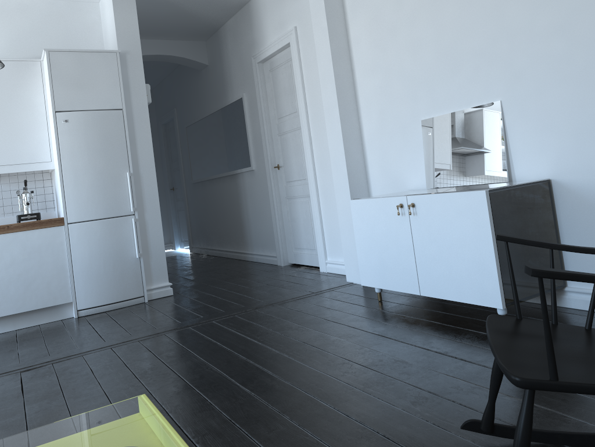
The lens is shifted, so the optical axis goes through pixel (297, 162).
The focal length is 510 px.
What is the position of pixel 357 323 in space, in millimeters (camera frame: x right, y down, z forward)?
(367, 984, 3123)

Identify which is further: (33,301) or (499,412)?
(33,301)

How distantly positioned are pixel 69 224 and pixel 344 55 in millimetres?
2819

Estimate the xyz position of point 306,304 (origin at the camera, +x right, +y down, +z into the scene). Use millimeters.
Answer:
(67, 1057, 3821)

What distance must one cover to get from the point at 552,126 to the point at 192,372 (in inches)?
93.7

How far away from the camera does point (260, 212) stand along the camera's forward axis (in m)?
6.26

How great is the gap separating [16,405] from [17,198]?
2876 mm

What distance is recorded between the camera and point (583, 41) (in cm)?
270

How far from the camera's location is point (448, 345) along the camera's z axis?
2.54 meters

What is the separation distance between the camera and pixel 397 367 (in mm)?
2339

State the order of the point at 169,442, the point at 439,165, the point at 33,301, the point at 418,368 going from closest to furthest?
the point at 418,368
the point at 439,165
the point at 33,301
the point at 169,442

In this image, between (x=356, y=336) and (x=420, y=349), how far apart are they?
444 mm

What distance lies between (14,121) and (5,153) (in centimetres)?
30

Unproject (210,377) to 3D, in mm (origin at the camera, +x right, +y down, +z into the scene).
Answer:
(-429, 1061, 2528)

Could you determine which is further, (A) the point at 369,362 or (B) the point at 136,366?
(B) the point at 136,366

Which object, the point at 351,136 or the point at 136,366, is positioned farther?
the point at 351,136

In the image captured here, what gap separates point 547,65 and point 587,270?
3.77ft

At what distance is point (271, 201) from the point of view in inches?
234

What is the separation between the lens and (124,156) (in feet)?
15.6

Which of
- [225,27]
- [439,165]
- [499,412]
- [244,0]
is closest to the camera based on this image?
[499,412]

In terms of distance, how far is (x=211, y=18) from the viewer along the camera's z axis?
6.41 m

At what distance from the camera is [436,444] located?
1.64 meters

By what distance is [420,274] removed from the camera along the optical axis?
10.2 ft
